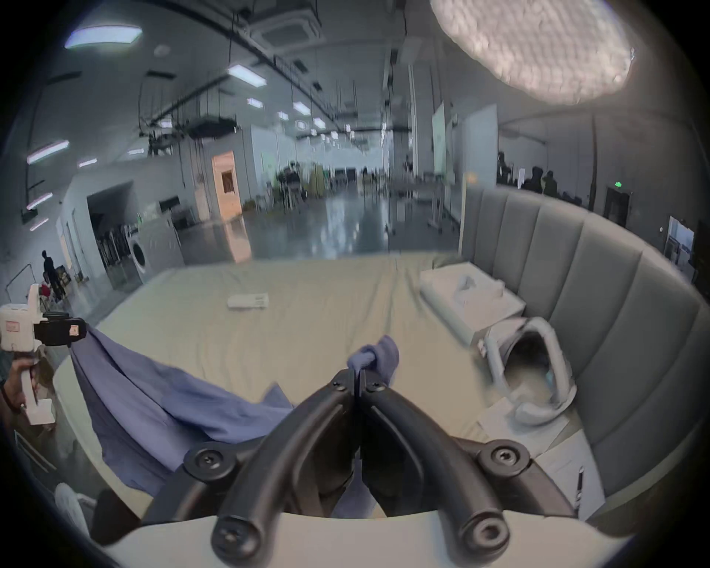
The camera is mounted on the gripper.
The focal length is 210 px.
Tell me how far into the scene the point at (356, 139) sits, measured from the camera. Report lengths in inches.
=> ~220.0 inches.
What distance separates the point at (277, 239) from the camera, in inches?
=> ~128.5 inches.
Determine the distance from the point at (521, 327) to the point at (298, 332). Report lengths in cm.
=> ~53.9 centimeters.
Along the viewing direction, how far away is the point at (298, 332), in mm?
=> ~540 millimeters.
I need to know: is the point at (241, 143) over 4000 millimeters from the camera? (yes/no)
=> Yes.
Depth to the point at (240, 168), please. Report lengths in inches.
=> ~222.2 inches.
